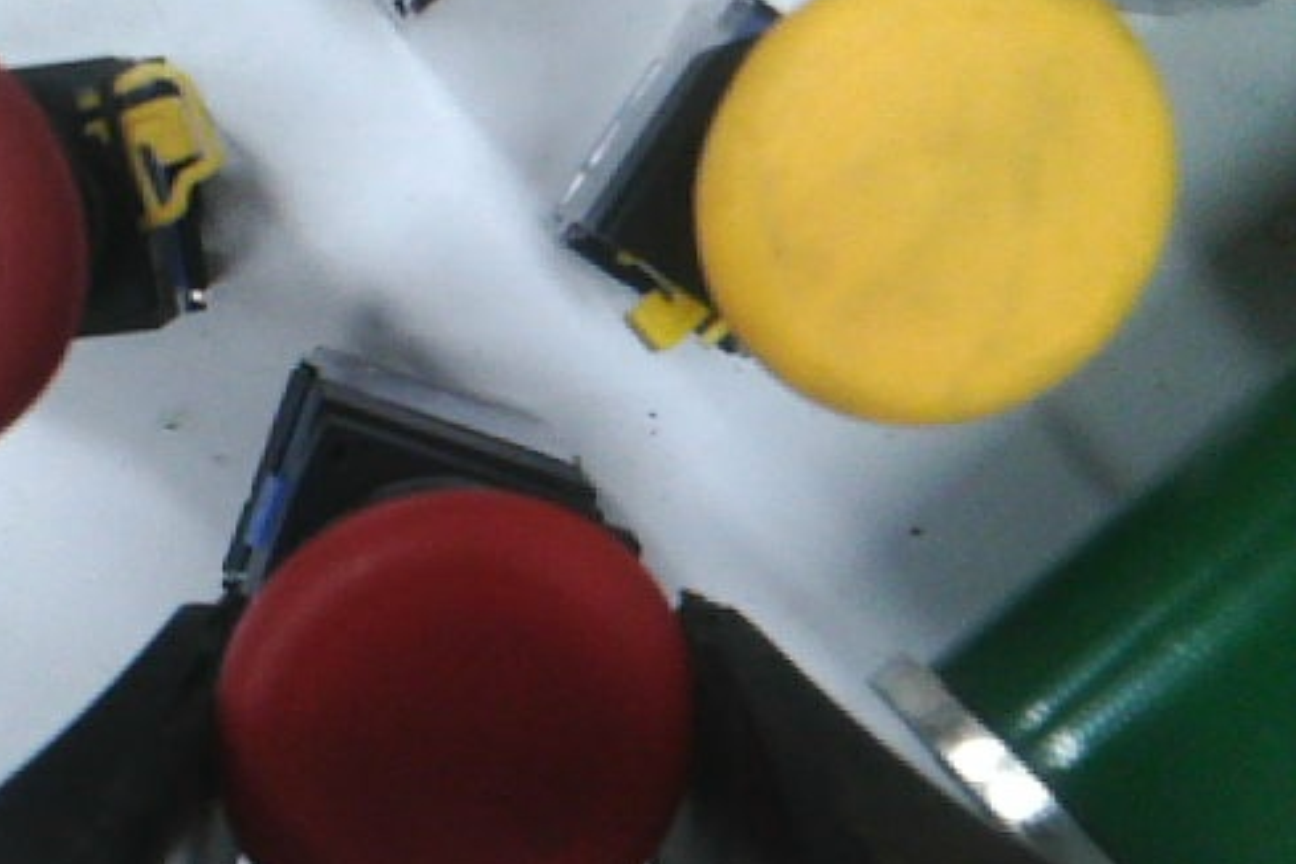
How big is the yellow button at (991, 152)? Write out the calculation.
True span ≈ 3.8 cm
Edge pixels: (733, 324), (1143, 51)
Span in the image = √((1143 - 733)² + (324 - 51)²) = 493 px
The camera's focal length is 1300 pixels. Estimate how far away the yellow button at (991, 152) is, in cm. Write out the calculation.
Distance from the camera = focal length × true span / span in the image = 1300 × 3.8 / 493 = 10.0 cm
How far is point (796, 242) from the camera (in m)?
0.103
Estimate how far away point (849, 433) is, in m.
0.184
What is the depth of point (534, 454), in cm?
15.0
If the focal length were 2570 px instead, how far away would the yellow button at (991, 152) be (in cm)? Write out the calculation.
Distance from the camera = focal length × true span / span in the image = 2570 × 3.8 / 493 = 19.8 cm
